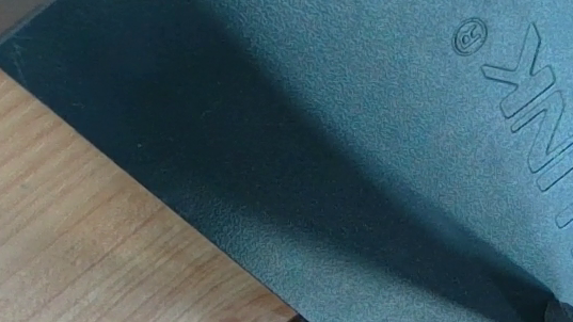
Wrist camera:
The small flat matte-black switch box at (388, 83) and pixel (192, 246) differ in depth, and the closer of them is the small flat matte-black switch box at (388, 83).
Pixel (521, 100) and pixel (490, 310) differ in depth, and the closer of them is pixel (521, 100).
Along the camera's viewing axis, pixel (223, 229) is 3.9 inches out.
